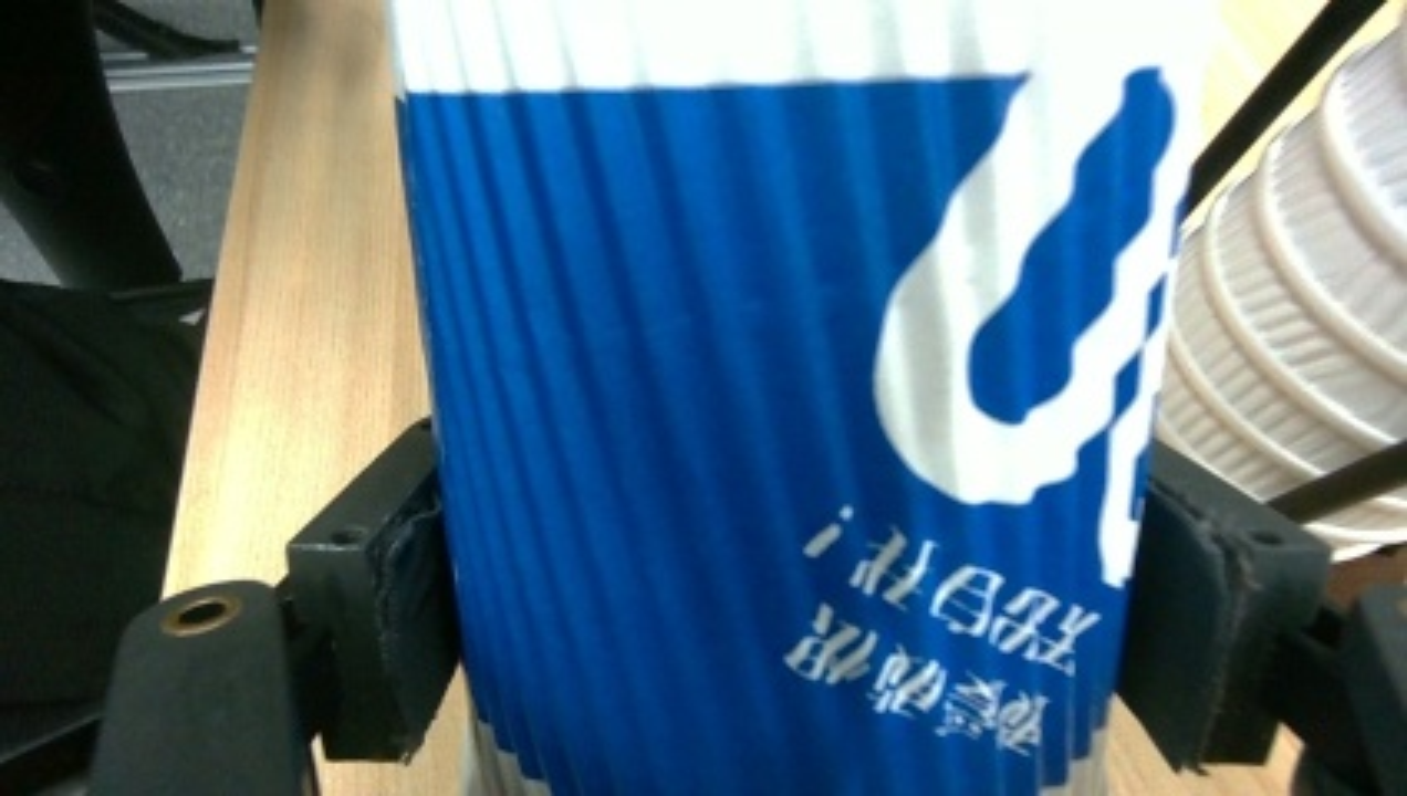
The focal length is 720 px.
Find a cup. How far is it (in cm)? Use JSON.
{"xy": [748, 416], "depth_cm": 4.8}
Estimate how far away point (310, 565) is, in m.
0.06
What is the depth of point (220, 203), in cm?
92.9
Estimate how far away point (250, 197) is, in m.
0.23
